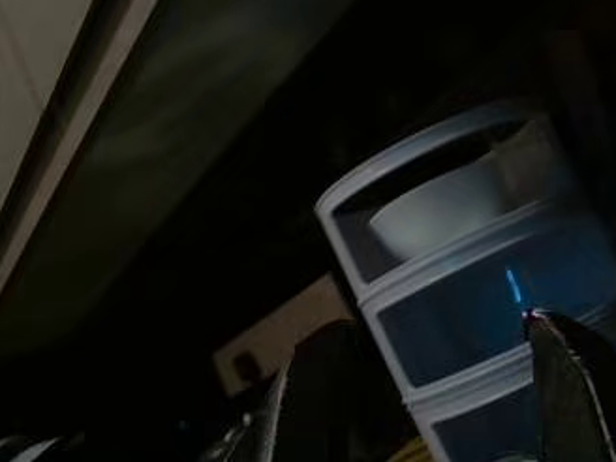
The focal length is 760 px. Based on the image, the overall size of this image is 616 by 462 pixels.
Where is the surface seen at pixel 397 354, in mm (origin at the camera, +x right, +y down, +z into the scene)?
(77, 102, 638)

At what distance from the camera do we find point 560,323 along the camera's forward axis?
0.096 metres

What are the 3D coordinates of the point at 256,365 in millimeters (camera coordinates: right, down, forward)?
(-76, 204, 1187)

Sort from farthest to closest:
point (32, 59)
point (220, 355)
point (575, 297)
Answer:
1. point (220, 355)
2. point (32, 59)
3. point (575, 297)

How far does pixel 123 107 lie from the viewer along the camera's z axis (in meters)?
0.743

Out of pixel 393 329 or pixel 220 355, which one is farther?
pixel 220 355

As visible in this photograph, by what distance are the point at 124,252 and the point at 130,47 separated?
60.7cm

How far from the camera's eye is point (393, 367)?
645 millimetres

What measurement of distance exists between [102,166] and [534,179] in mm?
473

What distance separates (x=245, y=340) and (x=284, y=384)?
43.91 inches

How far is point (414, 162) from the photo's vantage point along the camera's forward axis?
59.6cm

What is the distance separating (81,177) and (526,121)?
1.600ft

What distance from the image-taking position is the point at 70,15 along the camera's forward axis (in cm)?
66.5

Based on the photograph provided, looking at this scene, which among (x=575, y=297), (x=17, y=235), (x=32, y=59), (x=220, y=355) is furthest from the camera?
(x=220, y=355)

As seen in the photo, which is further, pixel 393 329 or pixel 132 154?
pixel 132 154

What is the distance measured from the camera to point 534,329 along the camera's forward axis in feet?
0.333

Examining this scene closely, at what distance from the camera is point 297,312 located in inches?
42.05

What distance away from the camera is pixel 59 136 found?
2.583 feet

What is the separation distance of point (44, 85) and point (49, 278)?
0.450m

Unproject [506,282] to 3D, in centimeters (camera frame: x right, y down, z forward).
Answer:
(16.0, 3.9, 59.4)

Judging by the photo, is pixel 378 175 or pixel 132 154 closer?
pixel 378 175

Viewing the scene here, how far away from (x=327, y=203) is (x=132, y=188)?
0.396m

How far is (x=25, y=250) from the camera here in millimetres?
965
